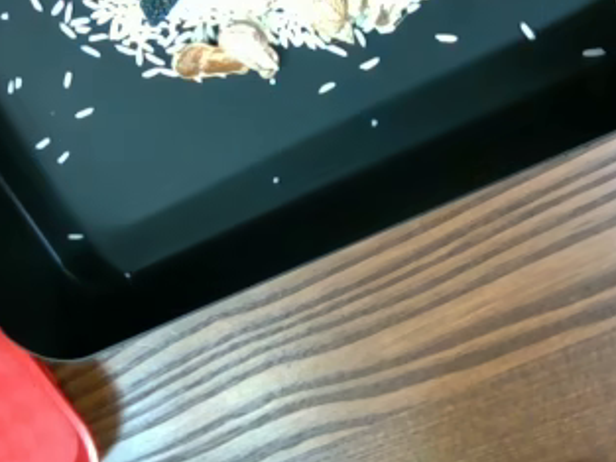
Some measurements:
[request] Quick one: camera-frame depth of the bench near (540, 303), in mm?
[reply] around 253 millimetres
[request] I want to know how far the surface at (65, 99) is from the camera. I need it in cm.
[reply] around 22.5 centimetres
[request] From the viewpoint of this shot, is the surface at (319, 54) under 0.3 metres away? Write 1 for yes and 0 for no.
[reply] 1
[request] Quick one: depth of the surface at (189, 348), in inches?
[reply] around 10.6 inches
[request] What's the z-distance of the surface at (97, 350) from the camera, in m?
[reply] around 0.219 metres
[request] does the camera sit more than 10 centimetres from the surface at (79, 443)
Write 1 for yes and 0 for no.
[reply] 1
